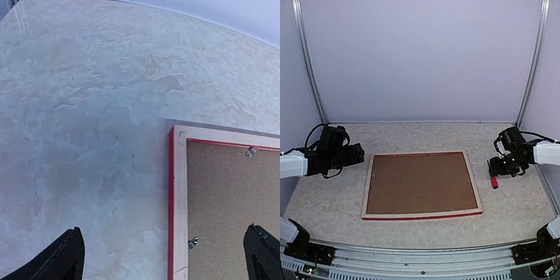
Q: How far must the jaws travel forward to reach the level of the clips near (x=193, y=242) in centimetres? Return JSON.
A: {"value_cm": 7.1}
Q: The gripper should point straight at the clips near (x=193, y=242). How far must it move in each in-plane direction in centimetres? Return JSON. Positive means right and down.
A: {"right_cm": 3.4, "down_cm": 10.3}
